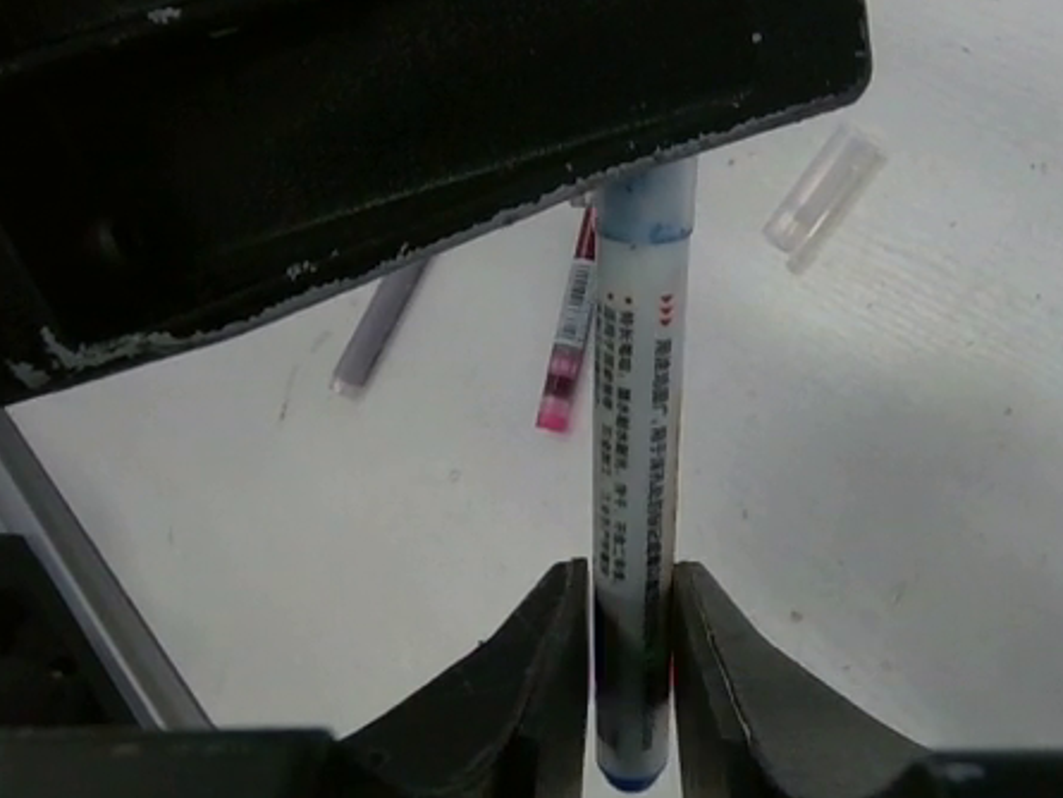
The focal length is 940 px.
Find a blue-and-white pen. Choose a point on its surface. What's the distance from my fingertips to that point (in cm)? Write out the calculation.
Where the fingertips would meet: at (626, 546), depth ≈ 14.9 cm
Blue-and-white pen: at (646, 213), depth ≈ 10.1 cm
Forward = object depth - fingertip depth = 10.1 - 14.9 = -4.8 cm
Right of the fingertips ≈ 0.3 cm
Down from the fingertips ≈ -4.1 cm
Straight-line distance = √(forward² + right² + down²) = √((-4.8)² + 0.3² + (-4.1)²) = 6.3 cm
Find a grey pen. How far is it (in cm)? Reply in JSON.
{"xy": [385, 309], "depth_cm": 35.7}
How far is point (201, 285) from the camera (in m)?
0.081
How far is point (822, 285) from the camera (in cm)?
28.0
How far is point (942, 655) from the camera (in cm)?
24.6
